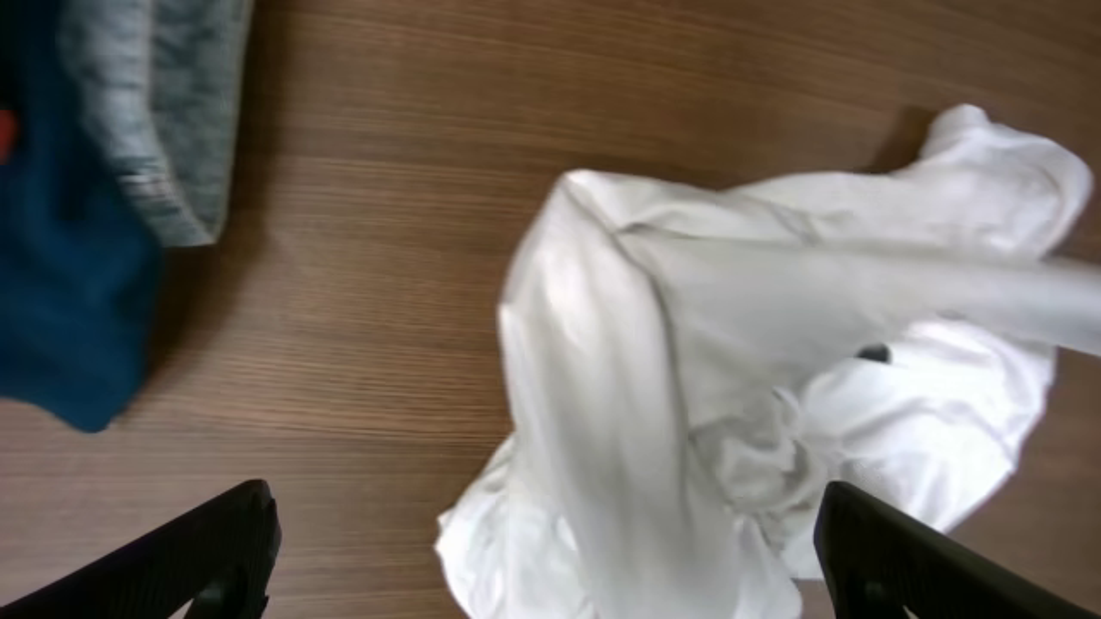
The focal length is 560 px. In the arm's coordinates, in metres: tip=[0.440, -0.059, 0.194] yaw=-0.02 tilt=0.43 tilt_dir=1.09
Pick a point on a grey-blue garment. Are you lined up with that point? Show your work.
Grey-blue garment: at (150, 50)
Spot straight below the gripper: (471, 347)
Error right in the image ≈ -0.116 m
Error up in the image ≈ 0.117 m
Image right, in the arm's axes = (cos(yaw), sin(yaw)) = (cos(-0.02), sin(-0.02)) = (1.000, -0.020)
Image up, in the arm's axes = (-sin(yaw), cos(yaw)) = (0.020, 1.000)
Move = error right · image right + error up · image up = -0.116 · (1.000, -0.020) + 0.117 · (0.020, 1.000) = (-0.114, 0.119) m
Target = tip + move = (0.440, -0.059) + (-0.114, 0.119) = (0.326, 0.060) m
Length of the move = √((-0.114)² + 0.119²) = 0.165 m
Lined up (within 0.02 m)? 0.165 ≥ 0.02, so no
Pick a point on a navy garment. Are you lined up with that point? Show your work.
Navy garment: at (78, 243)
Spot straight below the gripper: (471, 347)
Error right in the image ≈ -0.139 m
Error up in the image ≈ 0.048 m
Image right, in the arm's axes = (cos(yaw), sin(yaw)) = (cos(-0.02), sin(-0.02)) = (1.000, -0.020)
Image up, in the arm's axes = (-sin(yaw), cos(yaw)) = (0.020, 1.000)
Move = error right · image right + error up · image up = -0.139 · (1.000, -0.020) + 0.048 · (0.020, 1.000) = (-0.138, 0.051) m
Target = tip + move = (0.440, -0.059) + (-0.138, 0.051) = (0.302, -0.008) m
Length of the move = √((-0.138)² + 0.051²) = 0.147 m
Lined up (within 0.02 m)? 0.147 ≥ 0.02, so no
